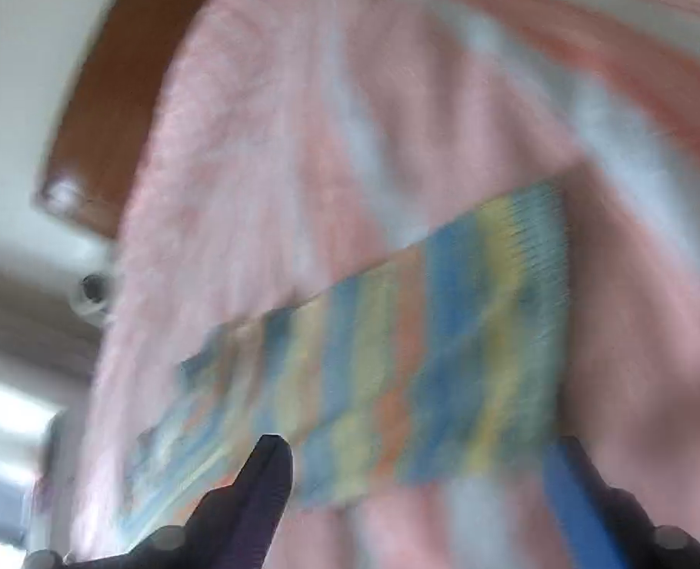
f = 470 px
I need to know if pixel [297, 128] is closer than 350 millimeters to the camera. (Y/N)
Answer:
N
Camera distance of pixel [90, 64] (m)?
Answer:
approximately 1.50 meters
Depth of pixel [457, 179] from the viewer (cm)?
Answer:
approximately 21 centimeters
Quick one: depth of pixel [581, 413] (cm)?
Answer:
approximately 12 centimeters
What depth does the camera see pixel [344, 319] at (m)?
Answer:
approximately 0.25 meters
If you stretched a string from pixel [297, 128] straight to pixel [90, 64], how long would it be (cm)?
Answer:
approximately 159 centimeters
